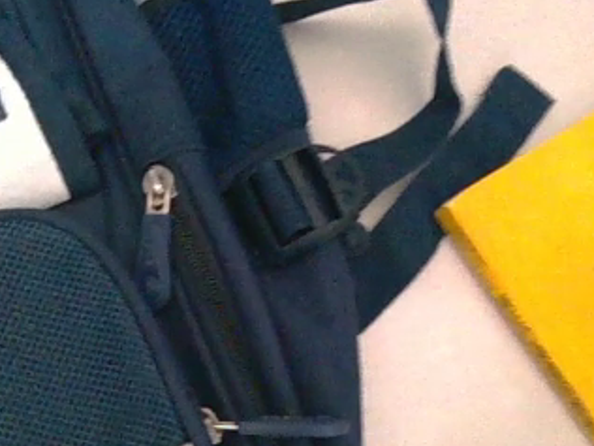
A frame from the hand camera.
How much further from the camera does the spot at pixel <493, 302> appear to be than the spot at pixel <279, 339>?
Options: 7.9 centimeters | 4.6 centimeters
4.6 centimeters
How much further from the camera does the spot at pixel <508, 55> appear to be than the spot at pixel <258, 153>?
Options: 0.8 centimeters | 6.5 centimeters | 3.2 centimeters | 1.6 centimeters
6.5 centimeters
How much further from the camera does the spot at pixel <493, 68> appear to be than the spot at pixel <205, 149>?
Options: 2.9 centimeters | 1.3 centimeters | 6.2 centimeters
6.2 centimeters
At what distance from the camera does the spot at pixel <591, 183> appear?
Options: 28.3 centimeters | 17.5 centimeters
28.3 centimeters
